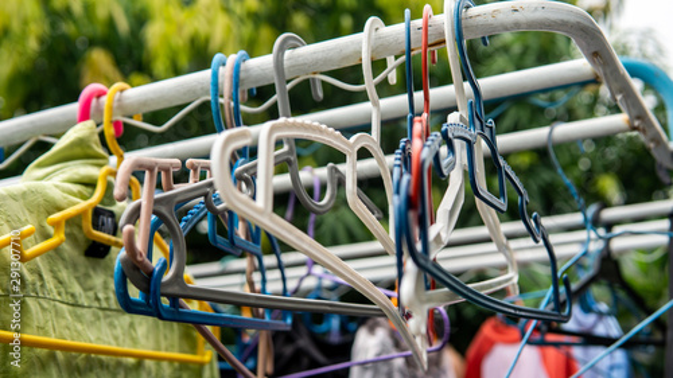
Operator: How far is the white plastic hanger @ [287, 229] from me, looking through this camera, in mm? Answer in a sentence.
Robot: From the viewpoint of this photo, the white plastic hanger @ [287, 229] is 1095 mm away.
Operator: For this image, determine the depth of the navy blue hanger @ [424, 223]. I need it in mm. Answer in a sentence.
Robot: The navy blue hanger @ [424, 223] is at a depth of 1061 mm.
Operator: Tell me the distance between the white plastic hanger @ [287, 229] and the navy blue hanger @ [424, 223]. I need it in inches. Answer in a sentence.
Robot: The 3D distance between the white plastic hanger @ [287, 229] and the navy blue hanger @ [424, 223] comes to 5.9 in.
